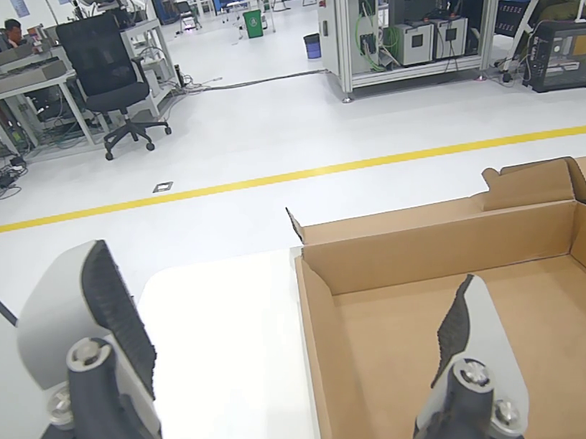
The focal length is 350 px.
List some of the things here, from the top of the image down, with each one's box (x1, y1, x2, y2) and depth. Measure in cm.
- green trash bin: [243, 9, 264, 39]; 562.0 cm
- black office chair: [57, 14, 172, 160]; 288.0 cm
- blue trash bin: [304, 34, 322, 60]; 407.5 cm

